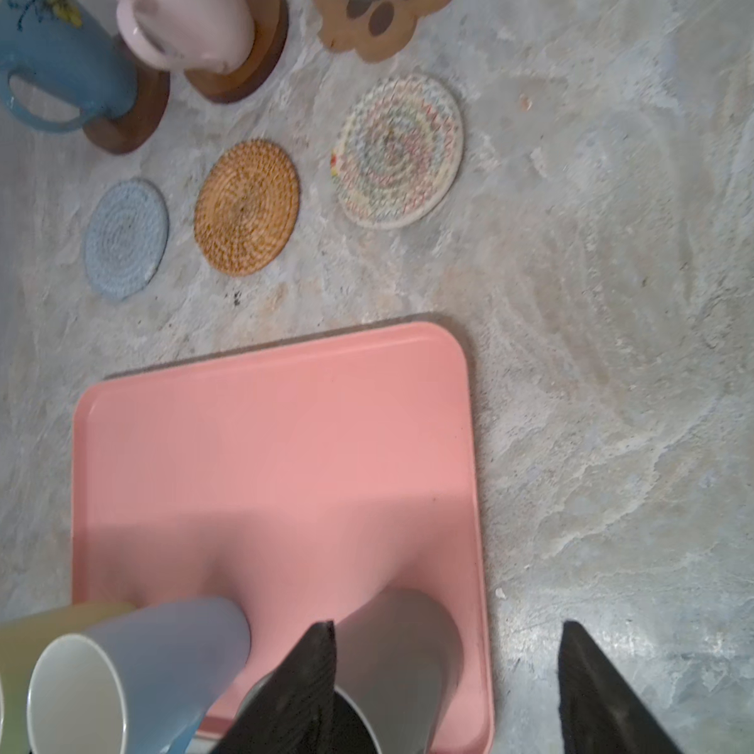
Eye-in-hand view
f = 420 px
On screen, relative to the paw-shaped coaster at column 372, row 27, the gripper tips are lower.
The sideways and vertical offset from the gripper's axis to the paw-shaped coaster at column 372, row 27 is 43 mm left and 184 mm up.
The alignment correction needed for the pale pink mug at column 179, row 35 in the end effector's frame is 188 mm left and 178 mm up.
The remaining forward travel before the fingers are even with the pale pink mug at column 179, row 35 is 345 mm.
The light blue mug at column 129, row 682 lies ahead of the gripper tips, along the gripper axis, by 86 mm.
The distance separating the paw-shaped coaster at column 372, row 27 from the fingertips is 397 mm.
